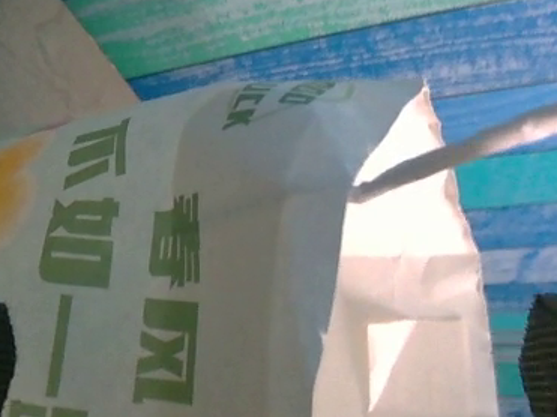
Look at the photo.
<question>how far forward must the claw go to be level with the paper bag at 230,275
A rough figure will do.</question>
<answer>The forward offset of the paper bag at 230,275 from the gripper's fingertips along the gripper's axis is 0.02 meters.</answer>
